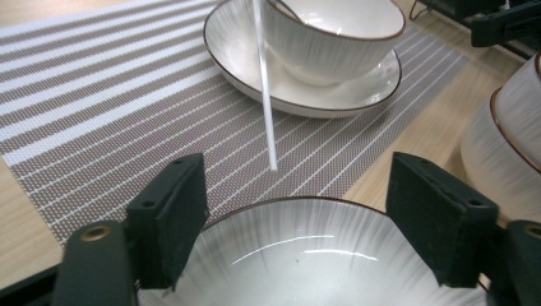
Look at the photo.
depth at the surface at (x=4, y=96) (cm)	19.6
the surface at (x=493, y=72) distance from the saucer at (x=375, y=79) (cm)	21.0
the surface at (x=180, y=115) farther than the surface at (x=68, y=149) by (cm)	3.4
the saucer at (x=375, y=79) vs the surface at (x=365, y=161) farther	saucer at (x=375, y=79)
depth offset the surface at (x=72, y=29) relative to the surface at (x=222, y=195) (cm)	7.4
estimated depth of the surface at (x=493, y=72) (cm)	35.2
